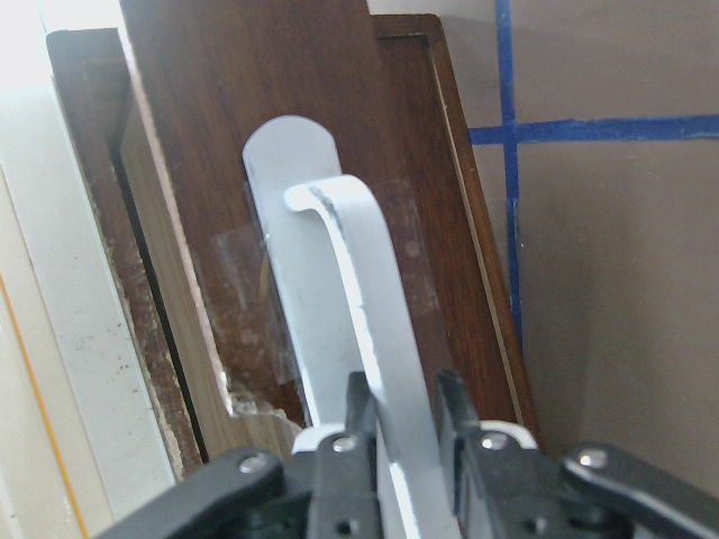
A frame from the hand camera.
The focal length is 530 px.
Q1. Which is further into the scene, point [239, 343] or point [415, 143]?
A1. point [415, 143]

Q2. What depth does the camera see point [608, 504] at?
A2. approximately 98mm

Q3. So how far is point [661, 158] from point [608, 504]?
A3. approximately 171mm

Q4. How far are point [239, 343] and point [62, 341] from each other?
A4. approximately 110mm

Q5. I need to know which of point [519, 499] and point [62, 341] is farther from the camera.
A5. point [62, 341]

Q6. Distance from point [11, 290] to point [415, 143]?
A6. approximately 205mm

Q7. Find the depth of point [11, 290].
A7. approximately 209mm

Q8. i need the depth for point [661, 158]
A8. approximately 221mm

